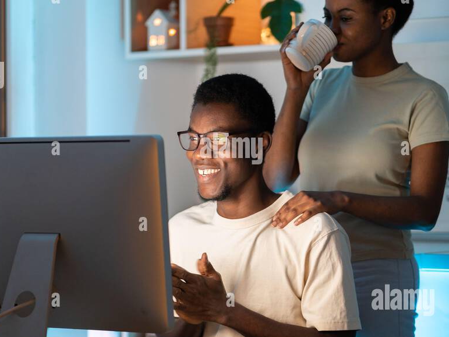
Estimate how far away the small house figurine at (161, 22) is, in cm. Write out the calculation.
Edge pixels: (173, 0), (173, 49)
Actual size ≈ 17.7 cm
Size in pixels = 49 − 0 = 49 px
Focal length ≈ 950 px
Depth = focal length × actual size ÷ size in pixels = 950 × 17.7 ÷ 49 = 343.2 cm
